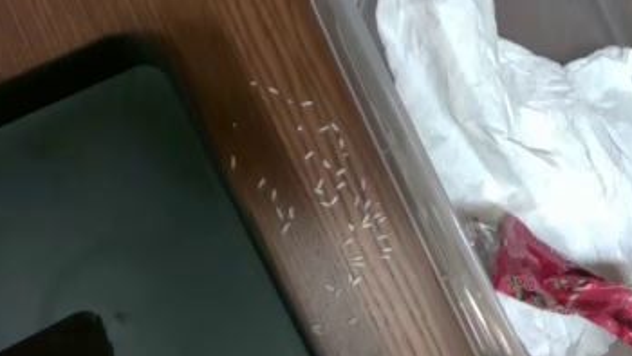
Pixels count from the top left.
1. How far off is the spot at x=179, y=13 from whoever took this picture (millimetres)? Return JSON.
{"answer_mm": 350}
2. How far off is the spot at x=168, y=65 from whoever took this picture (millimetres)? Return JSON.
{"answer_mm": 348}
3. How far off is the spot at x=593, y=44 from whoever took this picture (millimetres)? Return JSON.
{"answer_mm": 355}
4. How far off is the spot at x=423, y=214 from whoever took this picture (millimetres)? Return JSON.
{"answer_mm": 352}
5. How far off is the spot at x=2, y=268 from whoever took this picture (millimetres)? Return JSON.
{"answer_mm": 349}
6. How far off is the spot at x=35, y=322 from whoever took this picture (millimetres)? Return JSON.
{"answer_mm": 350}
